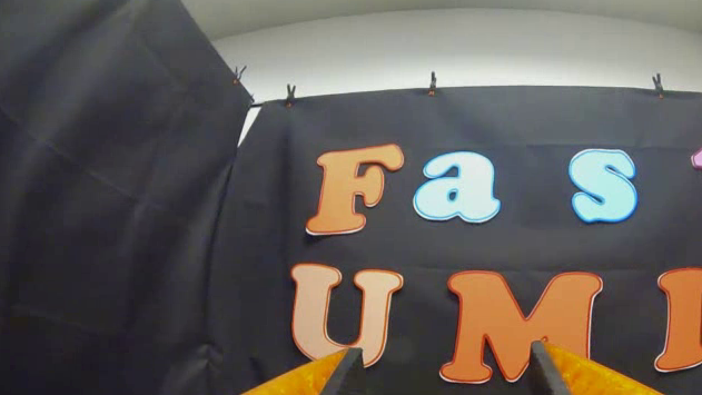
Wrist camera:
Operator: need distance the surface at (550,97) to the surface at (389,284)
(Unit: cm)
Robot: approx 76.1 cm
Operator: Where along the depth axis is the surface at (389,284), counting from the camera in cm?
Robot: 76.9 cm.
Operator: Which has more distance from the camera: the surface at (673,17) or the surface at (457,174)?
Robot: The surface at (673,17) is deeper.
Operator: hey which is further back, the surface at (532,295) or the surface at (443,275)
Robot: The farther one is the surface at (443,275).
Operator: How far from the camera would you say the surface at (550,97) is in cm?
Robot: Close to 88.1 cm.
Operator: Can you measure the surface at (660,137) to the surface at (673,17) in cm?
Robot: Looks like 197.7 cm.
Operator: What is the depth value of the surface at (660,137) in cm?
Robot: Close to 65.0 cm.
Operator: How far off is the surface at (443,275) from the surface at (457,174) in cm?
Robot: The distance is about 30.0 cm.
